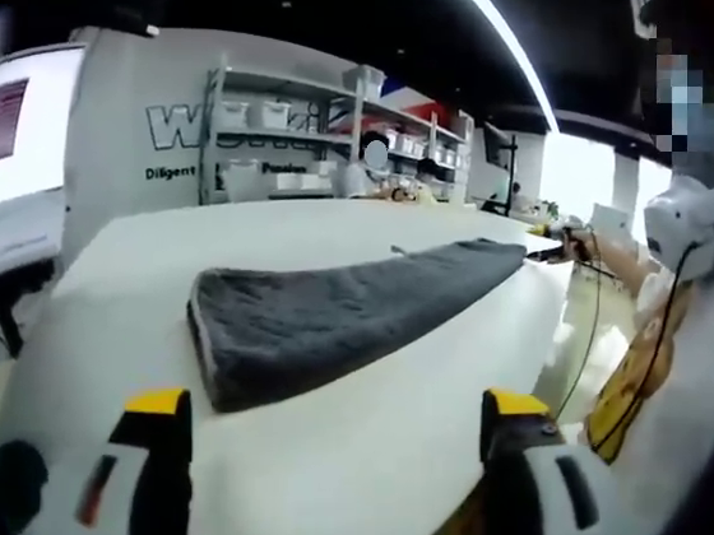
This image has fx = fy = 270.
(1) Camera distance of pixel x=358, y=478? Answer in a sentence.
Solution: Pixel x=358, y=478 sits about 0.12 m away.
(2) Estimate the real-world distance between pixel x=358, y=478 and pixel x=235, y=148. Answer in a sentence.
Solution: I get 2.94 m.
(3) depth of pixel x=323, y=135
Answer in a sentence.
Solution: It's roughly 2.37 m from the lens.
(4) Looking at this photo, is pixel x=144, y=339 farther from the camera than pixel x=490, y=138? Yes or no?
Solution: No.
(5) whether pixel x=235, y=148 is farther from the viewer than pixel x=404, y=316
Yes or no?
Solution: Yes.
